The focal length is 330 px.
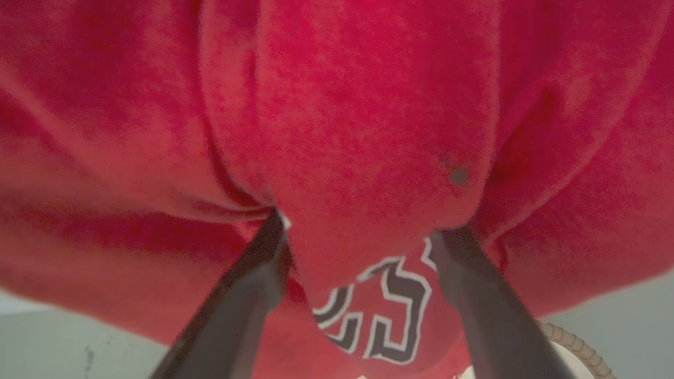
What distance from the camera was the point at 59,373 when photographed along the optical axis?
1.238ft

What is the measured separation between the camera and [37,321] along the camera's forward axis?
39.1 cm

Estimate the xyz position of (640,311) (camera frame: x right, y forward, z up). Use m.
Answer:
(0.360, 0.356, -0.146)

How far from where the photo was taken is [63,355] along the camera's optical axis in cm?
38.1

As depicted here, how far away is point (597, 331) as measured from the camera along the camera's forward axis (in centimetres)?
35.4

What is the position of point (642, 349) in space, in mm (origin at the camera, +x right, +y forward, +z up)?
(354, 346, -187)

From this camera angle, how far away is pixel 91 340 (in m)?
0.383

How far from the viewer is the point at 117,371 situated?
0.374 meters

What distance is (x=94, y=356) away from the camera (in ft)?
1.245

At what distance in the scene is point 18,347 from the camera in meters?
0.386
